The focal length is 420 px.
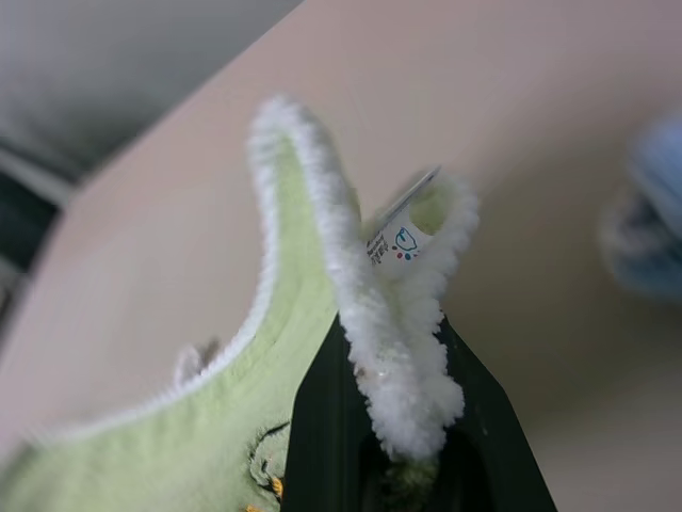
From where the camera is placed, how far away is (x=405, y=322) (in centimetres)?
6.8

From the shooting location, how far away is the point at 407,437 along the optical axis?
0.06m

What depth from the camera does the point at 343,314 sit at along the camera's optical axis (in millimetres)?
68

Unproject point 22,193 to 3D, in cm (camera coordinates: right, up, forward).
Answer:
(-61.4, 12.4, 81.8)

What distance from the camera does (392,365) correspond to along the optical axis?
0.06m

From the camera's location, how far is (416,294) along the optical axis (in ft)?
0.24

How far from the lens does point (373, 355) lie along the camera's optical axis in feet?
0.20

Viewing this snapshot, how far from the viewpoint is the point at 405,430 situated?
0.06 m

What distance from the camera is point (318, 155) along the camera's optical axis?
85 mm

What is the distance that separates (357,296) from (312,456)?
0.02 meters

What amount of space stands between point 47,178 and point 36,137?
3.63 inches

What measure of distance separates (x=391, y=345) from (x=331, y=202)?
0.096ft

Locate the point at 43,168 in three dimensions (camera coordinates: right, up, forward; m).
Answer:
(-0.602, 0.182, 0.859)

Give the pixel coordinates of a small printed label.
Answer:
(395, 238)
